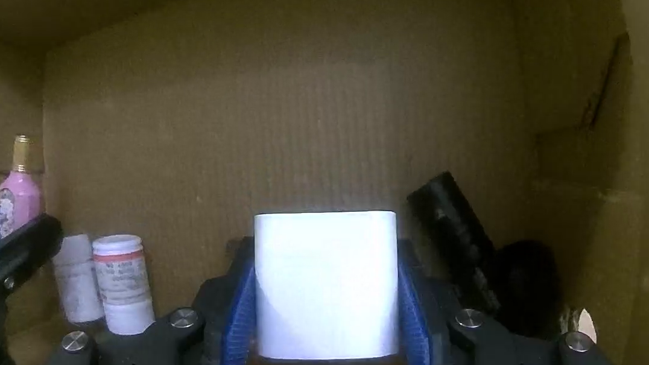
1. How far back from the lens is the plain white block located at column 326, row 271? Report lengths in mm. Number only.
98
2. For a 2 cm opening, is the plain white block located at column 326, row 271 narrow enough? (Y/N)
N
